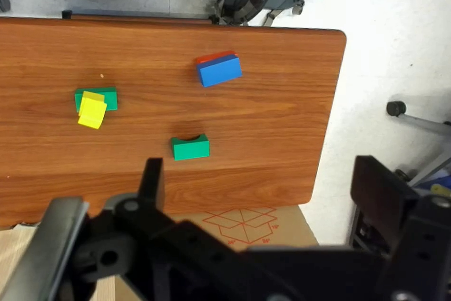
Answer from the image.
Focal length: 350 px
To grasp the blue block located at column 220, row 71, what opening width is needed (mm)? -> 37
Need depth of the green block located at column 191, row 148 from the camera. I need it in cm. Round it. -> 59
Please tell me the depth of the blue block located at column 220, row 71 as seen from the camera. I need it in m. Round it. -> 0.55
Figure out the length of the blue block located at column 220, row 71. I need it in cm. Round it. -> 7
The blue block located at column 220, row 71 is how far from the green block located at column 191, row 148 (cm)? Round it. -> 14
